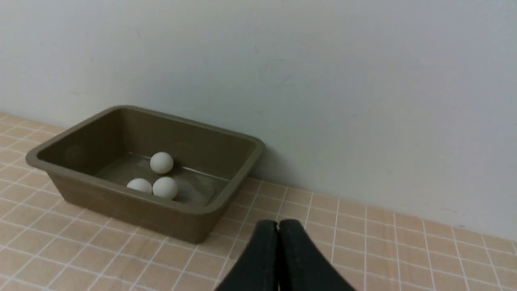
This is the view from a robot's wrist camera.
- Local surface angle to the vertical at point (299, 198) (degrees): 90
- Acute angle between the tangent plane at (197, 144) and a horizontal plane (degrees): 81
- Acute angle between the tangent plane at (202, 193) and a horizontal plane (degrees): 1
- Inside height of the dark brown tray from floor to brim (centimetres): 8.9
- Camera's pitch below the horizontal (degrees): 30
